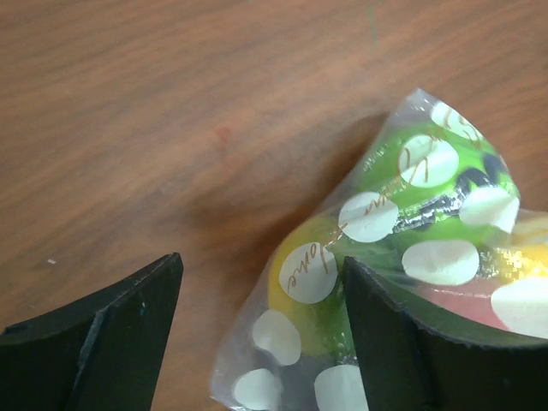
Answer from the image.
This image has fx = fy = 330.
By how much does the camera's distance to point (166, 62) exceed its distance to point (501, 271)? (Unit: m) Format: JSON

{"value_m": 0.07}

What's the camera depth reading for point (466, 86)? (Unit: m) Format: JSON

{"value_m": 0.24}

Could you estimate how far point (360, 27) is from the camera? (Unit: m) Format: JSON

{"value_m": 0.22}

